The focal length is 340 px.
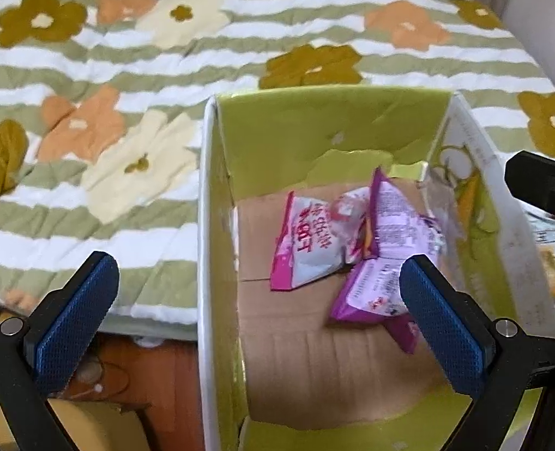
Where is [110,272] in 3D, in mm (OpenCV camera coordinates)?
(-55, 18, 102)

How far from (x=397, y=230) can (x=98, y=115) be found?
0.655 metres

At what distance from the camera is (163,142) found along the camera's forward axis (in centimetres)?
60.3

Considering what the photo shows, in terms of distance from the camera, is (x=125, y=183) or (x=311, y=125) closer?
(x=311, y=125)

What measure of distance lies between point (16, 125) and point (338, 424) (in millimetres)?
762

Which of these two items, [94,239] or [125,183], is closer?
[94,239]

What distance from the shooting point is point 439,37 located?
79.6 cm

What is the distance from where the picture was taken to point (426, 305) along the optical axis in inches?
3.76

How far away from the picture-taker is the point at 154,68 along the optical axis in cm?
70.0

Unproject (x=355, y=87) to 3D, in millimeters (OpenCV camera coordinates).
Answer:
(70, -118, 271)

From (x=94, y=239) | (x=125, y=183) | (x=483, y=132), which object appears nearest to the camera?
(x=483, y=132)

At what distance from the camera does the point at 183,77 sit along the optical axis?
2.262 feet

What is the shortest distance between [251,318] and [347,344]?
0.294ft

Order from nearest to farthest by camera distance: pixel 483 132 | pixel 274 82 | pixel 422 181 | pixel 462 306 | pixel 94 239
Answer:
pixel 462 306 < pixel 483 132 < pixel 422 181 < pixel 94 239 < pixel 274 82

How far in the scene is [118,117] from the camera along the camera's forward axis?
62.8cm

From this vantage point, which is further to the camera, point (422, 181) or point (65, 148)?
point (65, 148)

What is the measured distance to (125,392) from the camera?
83.0 centimetres

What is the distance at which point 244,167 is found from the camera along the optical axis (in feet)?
1.024

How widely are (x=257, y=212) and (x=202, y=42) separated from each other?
24.64 inches

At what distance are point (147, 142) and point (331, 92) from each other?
0.450m

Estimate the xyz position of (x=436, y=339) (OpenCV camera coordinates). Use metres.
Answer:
(0.047, 0.035, 0.088)

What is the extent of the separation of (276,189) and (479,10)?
1.179 m

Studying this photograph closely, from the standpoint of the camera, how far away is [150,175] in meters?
0.572
